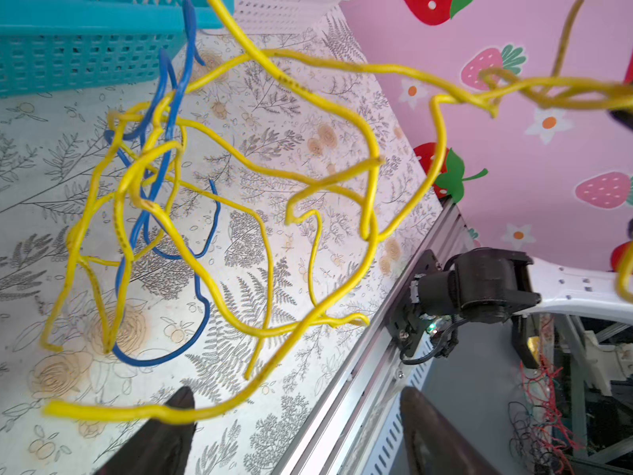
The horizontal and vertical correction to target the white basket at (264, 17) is 1.5 inches to the left and 7.1 inches up.
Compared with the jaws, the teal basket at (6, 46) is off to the left.
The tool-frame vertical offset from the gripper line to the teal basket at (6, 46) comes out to 4.6 inches up.
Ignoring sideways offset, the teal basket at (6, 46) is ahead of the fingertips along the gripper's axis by 4.9 inches.
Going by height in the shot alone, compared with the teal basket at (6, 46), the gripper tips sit lower.
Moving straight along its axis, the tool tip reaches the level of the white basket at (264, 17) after 13.9 inches.
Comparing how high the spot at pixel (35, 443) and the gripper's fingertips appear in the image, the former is lower.
